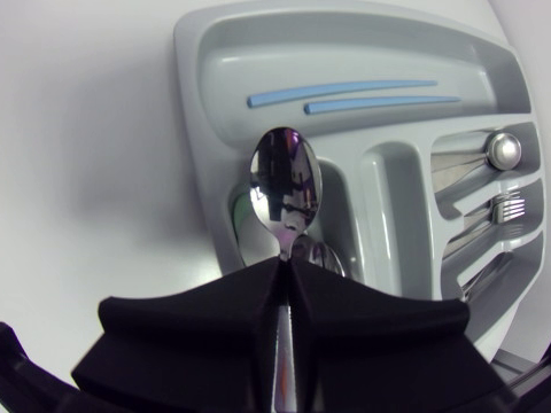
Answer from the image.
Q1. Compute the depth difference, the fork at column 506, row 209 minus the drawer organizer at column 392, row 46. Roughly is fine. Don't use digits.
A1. forty-seven millimetres

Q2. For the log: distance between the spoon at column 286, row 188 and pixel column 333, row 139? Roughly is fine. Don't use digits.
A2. forty-four millimetres

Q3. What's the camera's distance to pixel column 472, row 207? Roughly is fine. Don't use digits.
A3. one hundred seventy-nine millimetres

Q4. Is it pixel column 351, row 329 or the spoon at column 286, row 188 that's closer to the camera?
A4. pixel column 351, row 329

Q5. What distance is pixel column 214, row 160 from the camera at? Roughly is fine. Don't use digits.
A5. one hundred thirteen millimetres

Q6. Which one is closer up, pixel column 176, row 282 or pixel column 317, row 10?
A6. pixel column 317, row 10

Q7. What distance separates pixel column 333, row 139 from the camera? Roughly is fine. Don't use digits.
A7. one hundred twenty millimetres

